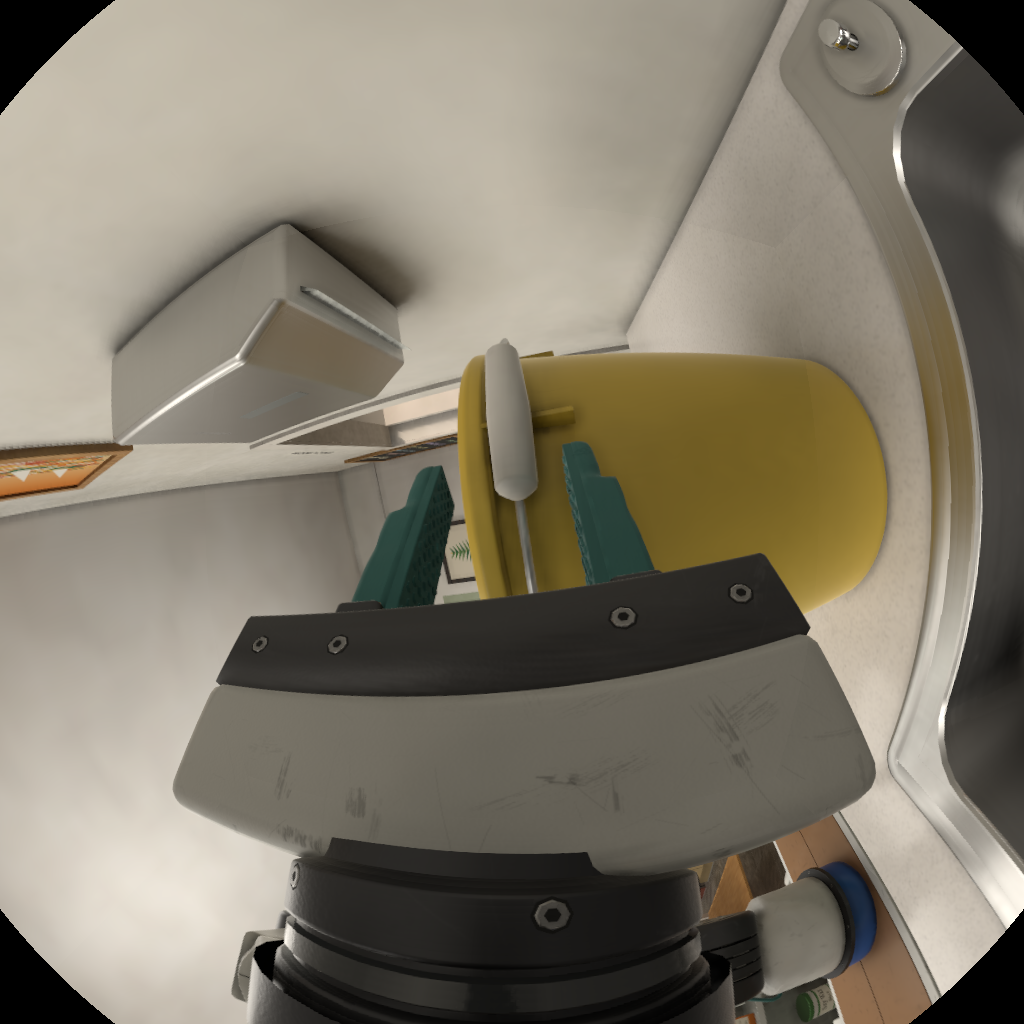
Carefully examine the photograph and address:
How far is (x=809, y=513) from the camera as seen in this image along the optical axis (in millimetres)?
173

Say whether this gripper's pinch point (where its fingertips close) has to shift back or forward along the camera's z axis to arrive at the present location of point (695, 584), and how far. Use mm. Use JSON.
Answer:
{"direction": "back", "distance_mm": 92}

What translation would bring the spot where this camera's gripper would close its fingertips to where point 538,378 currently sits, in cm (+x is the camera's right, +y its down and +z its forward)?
(1.7, -6.2, 6.0)

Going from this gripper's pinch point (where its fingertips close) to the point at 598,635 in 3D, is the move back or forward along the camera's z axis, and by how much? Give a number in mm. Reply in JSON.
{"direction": "back", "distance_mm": 95}

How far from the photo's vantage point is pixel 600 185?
296 mm

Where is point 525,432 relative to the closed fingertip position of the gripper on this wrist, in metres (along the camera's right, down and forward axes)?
(0.008, -0.020, 0.012)

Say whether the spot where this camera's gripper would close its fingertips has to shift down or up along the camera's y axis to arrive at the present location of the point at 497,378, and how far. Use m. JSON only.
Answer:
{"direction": "up", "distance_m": 0.049}

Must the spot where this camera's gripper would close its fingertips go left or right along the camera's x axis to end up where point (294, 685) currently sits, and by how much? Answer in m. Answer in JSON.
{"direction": "left", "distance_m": 0.036}

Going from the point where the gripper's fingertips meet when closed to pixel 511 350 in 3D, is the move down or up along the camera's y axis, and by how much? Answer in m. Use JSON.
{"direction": "up", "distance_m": 0.068}

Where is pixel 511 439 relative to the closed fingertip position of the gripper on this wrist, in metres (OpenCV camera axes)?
(0.002, -0.016, 0.009)

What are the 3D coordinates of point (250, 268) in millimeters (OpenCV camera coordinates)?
(-237, -221, 250)

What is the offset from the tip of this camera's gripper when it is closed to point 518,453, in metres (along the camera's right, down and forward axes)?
(0.005, -0.010, 0.006)

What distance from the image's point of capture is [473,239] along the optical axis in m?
0.379

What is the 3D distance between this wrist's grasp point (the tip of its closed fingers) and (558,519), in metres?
0.039

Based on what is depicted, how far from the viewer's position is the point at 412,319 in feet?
1.898

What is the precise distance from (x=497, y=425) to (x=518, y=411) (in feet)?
0.038

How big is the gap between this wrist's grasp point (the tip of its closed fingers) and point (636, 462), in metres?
0.069

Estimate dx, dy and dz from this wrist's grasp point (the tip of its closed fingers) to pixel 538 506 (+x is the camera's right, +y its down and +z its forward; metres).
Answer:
(0.015, 0.012, 0.027)

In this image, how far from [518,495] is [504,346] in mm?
83
